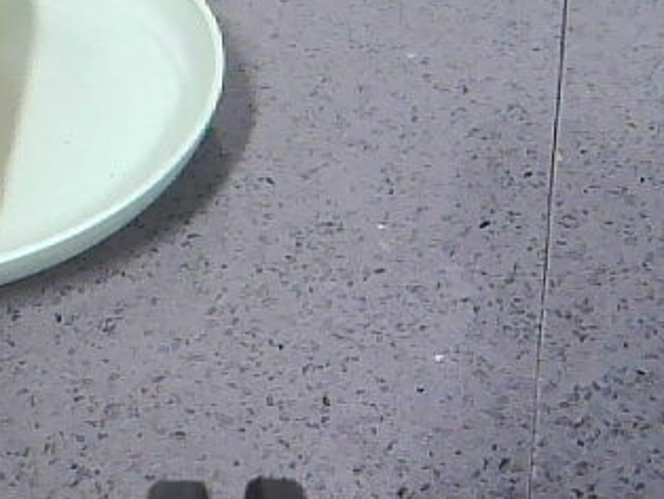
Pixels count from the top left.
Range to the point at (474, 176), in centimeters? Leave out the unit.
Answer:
34.8
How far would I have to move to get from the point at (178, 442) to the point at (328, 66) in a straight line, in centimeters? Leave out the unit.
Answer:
17.5
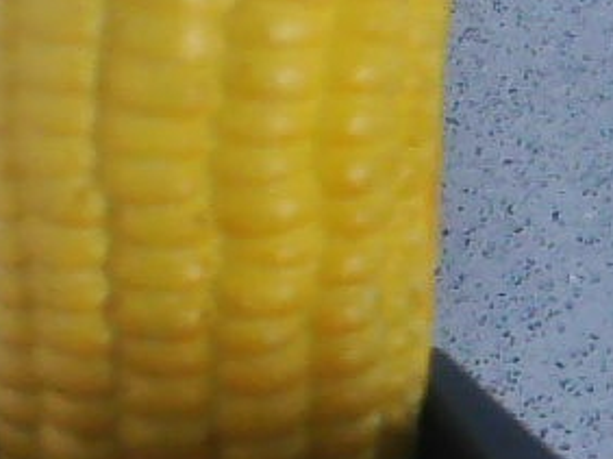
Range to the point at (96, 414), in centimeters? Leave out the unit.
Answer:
9.7
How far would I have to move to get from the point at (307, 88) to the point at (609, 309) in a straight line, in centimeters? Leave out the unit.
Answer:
25.3
